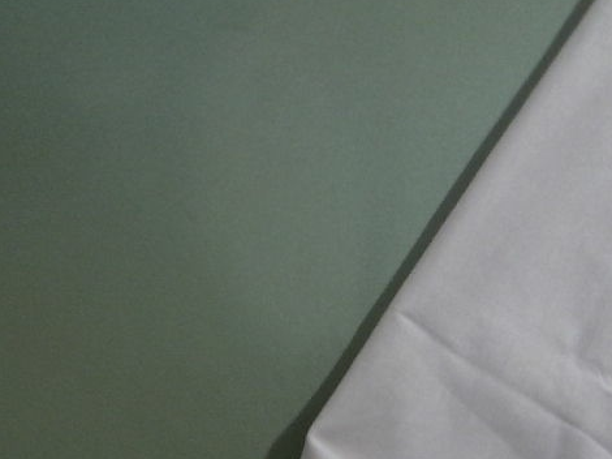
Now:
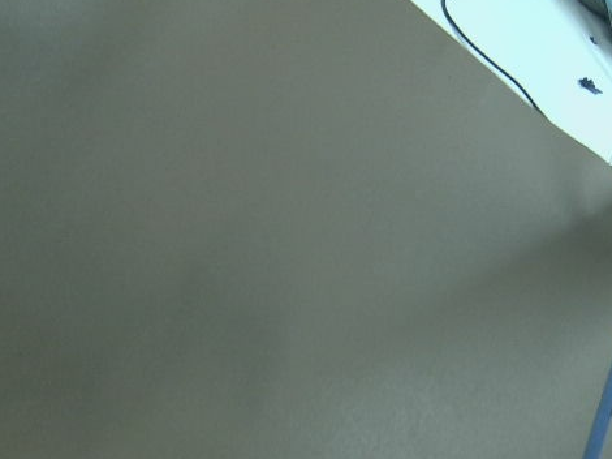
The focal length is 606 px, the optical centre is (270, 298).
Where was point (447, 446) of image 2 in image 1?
out of view
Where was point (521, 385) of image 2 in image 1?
out of view
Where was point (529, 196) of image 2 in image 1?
out of view
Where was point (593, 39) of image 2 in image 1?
out of view
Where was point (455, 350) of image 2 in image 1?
out of view
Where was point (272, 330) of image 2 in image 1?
out of view
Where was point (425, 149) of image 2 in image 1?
out of view
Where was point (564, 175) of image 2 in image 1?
out of view
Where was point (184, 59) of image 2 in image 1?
out of view
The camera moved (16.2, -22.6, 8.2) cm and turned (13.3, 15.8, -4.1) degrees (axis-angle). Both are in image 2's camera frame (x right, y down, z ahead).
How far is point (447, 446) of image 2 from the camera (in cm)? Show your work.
In image 1: out of view, so can't triangulate
Depth by eye: about 30.0 cm
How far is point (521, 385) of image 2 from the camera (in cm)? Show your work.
In image 1: out of view, so can't triangulate
Depth by eye: about 33.1 cm
